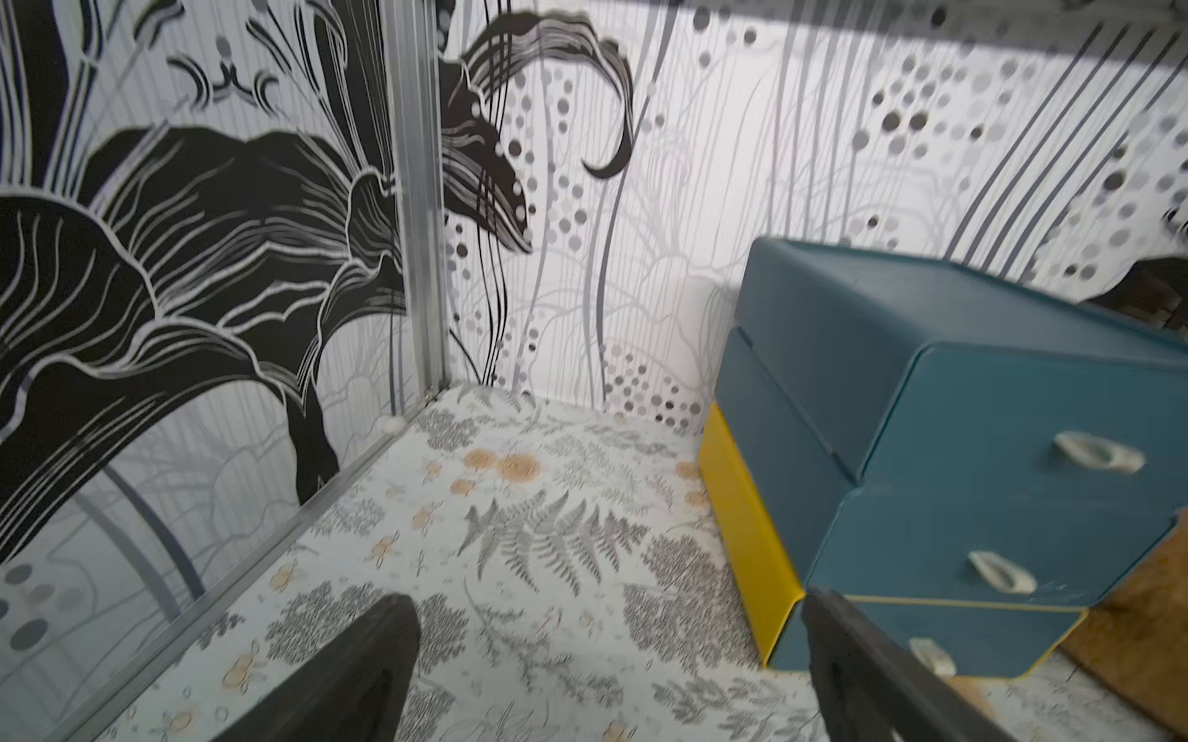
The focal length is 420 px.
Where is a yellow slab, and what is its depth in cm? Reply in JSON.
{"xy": [765, 573], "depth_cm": 26.6}
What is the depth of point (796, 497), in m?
0.242
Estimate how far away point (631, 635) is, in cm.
27.9
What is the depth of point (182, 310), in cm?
26.4
